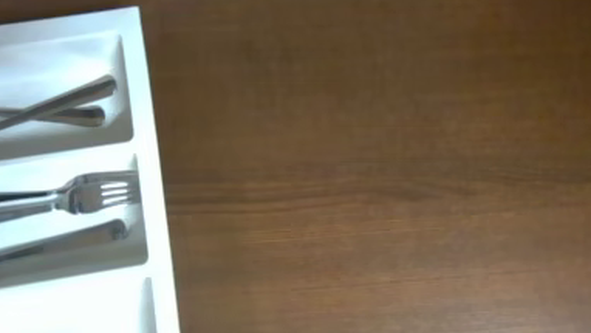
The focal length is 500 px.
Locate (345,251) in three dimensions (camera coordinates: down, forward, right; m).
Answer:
(0.078, 0.453, 0.047)

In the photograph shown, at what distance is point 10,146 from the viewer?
0.48 m

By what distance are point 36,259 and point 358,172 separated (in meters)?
0.30

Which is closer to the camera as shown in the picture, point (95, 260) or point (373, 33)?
point (95, 260)

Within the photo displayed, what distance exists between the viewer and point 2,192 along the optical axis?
468 mm

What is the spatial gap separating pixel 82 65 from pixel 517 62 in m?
0.41

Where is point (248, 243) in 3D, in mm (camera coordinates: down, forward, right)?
(70, 457, -42)

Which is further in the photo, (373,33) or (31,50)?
(373,33)

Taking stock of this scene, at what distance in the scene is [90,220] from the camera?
0.46 m

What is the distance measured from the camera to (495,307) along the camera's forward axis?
1.443 feet

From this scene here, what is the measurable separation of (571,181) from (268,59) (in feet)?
1.03

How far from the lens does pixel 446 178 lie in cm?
46.3

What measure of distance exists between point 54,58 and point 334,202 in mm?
279

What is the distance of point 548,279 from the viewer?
0.44 metres

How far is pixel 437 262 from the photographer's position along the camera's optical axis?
0.45 m

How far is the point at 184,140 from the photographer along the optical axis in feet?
1.56

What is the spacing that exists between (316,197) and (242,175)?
2.80 inches

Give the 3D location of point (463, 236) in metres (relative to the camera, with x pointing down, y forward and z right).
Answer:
(0.065, 0.453, 0.156)

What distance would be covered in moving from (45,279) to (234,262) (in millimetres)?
152

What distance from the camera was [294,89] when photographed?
1.585 ft
